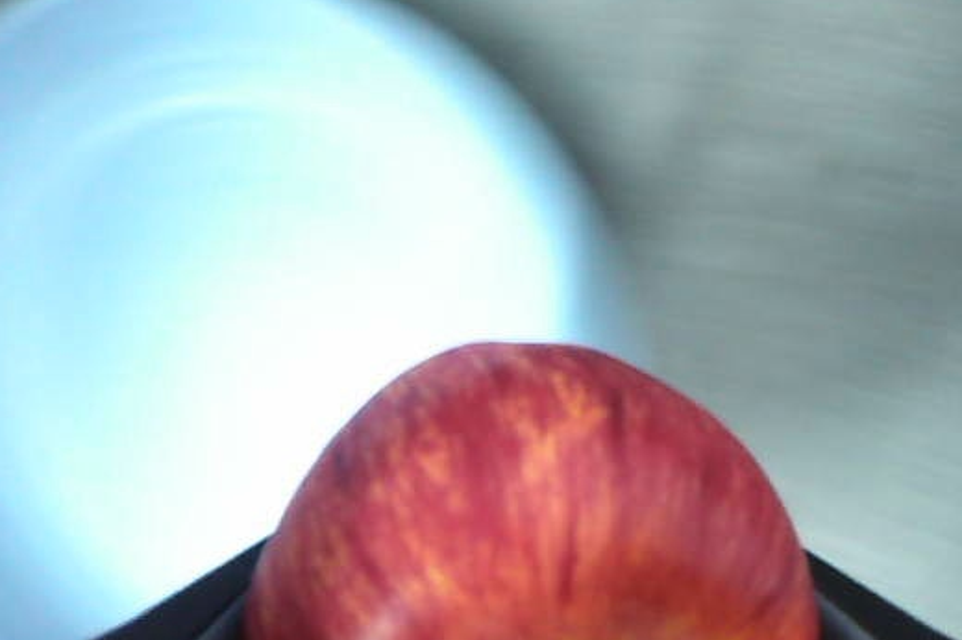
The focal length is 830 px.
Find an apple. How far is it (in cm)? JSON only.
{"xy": [531, 563], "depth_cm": 8.2}
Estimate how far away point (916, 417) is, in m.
0.19
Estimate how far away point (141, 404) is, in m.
0.23
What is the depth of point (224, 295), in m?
0.22
